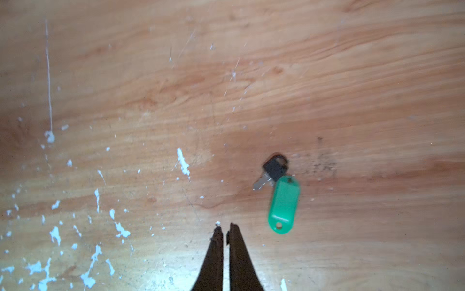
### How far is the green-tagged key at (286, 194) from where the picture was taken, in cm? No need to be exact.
14 cm

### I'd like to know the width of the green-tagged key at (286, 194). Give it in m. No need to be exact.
0.02 m

